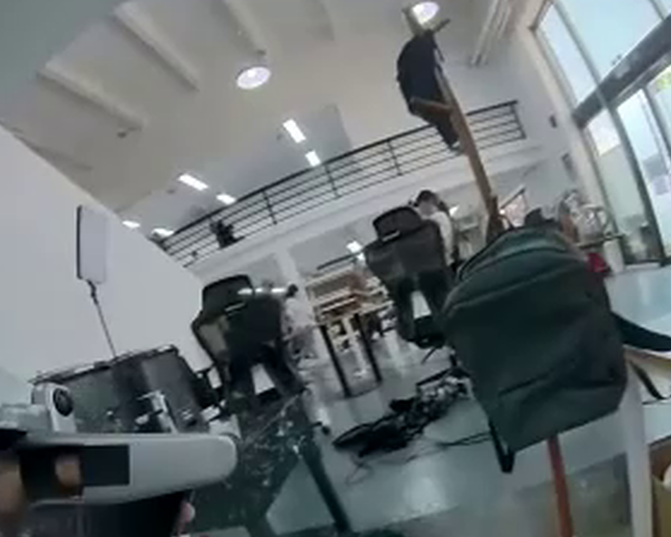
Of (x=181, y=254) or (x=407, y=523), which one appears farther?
(x=181, y=254)

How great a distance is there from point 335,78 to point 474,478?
695.6 centimetres

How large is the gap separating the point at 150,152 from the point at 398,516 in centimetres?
742.0

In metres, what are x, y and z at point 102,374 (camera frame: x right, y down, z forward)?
(-1.530, 0.609, 2.071)

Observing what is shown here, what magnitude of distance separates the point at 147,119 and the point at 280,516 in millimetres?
7144

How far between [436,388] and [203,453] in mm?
2183

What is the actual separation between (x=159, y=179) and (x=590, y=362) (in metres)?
7.650

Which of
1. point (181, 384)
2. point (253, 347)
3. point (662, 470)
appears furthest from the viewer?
point (181, 384)

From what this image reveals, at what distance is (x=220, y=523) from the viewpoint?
63.5 centimetres

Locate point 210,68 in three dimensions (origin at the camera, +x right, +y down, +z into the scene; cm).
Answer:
(-218.6, -364.1, 634.1)

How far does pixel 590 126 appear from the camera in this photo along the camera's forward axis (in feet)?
16.229

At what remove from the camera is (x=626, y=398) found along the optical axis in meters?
0.814

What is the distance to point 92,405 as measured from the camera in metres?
1.860

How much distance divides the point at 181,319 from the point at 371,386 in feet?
8.092

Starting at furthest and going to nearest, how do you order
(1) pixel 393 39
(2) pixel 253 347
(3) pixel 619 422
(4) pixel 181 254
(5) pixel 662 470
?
(4) pixel 181 254, (1) pixel 393 39, (2) pixel 253 347, (3) pixel 619 422, (5) pixel 662 470

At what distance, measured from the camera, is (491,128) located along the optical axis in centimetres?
658.4

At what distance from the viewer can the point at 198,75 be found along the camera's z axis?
632.9 cm

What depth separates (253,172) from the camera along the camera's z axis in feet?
23.804

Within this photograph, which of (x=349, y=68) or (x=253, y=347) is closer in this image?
(x=253, y=347)

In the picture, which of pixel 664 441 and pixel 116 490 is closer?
pixel 116 490

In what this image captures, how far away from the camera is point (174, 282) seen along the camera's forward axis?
4.574 meters

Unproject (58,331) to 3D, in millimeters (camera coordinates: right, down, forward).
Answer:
(-1930, 328, 2187)

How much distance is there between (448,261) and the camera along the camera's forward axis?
2120 mm
